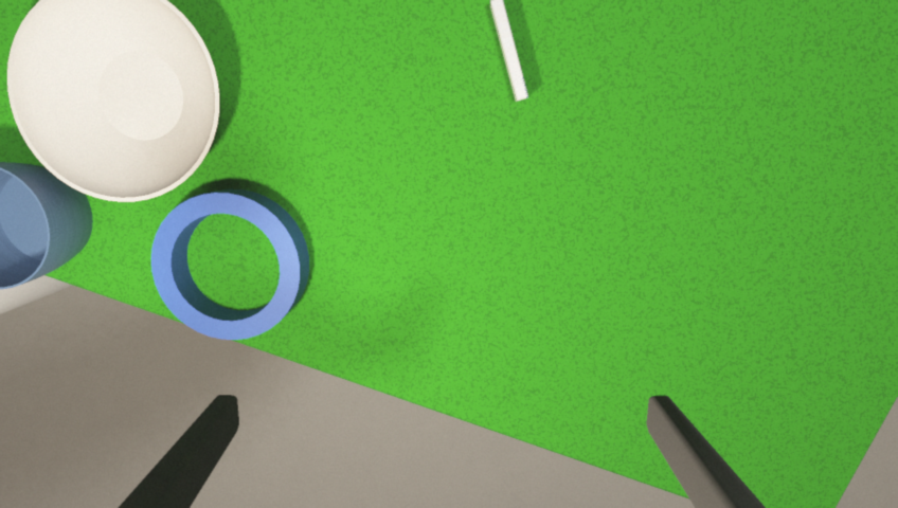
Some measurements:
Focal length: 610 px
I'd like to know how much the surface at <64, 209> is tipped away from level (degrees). 87°
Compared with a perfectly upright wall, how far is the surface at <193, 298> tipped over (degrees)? 1°
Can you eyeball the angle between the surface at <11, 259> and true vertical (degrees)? 10°
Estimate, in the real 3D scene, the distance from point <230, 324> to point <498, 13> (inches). 10.8 inches
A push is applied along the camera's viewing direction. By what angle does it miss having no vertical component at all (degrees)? 78°
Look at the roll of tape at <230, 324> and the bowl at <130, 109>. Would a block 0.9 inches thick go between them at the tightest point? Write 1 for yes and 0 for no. 0
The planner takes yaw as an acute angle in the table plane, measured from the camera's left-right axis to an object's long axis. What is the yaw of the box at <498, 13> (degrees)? 73°
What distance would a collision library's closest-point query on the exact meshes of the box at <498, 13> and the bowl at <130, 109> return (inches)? 6.9 inches
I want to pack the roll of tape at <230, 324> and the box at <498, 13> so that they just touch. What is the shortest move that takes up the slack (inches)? 6.9 inches
